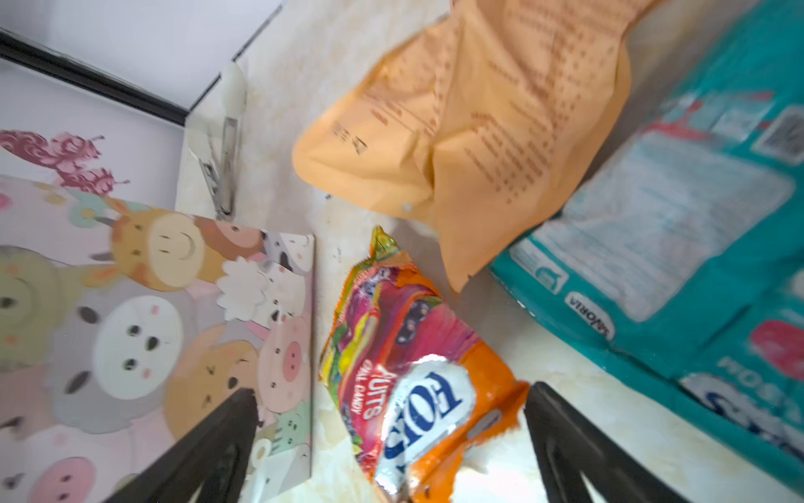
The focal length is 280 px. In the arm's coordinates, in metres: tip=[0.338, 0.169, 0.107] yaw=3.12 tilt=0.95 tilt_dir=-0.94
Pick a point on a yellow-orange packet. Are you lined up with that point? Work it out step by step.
Yellow-orange packet: pixel (425, 393)
Where the gripper would land, going straight down: (437, 380)
Error right in the picture ~ -0.007 m
Error up in the picture ~ -0.006 m
Picture right, in the arm's axes = (cos(yaw), sin(yaw)) = (cos(3.12), sin(3.12)) = (-1.000, 0.022)
Picture up, in the arm's axes = (-sin(yaw), cos(yaw)) = (-0.022, -1.000)
Move = error right * picture right + error up * picture up = -0.007 * (-1.000, 0.022) + (-0.006) * (-0.022, -1.000) = (0.007, 0.006) m
Target = tip + move = (0.338, 0.169) + (0.007, 0.006) = (0.345, 0.175) m
Length of the move = sqrt(0.007**2 + 0.006**2) = 0.009 m
Lined up (within 0.02 m)? 0.009 < 0.02, so yes
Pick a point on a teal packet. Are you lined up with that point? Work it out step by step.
Teal packet: pixel (654, 275)
Where the gripper would land, going straight down: (437, 380)
Error right in the picture ~ 0.075 m
Error up in the picture ~ 0.038 m
Picture right, in the arm's axes = (cos(yaw), sin(yaw)) = (cos(3.12), sin(3.12)) = (-1.000, 0.022)
Picture up, in the arm's axes = (-sin(yaw), cos(yaw)) = (-0.022, -1.000)
Move = error right * picture right + error up * picture up = 0.075 * (-1.000, 0.022) + 0.038 * (-0.022, -1.000) = (-0.076, -0.036) m
Target = tip + move = (0.338, 0.169) + (-0.076, -0.036) = (0.262, 0.133) m
Length of the move = sqrt((-0.076)**2 + (-0.036)**2) = 0.084 m
Lined up (within 0.02 m)? 0.084 >= 0.02, so no
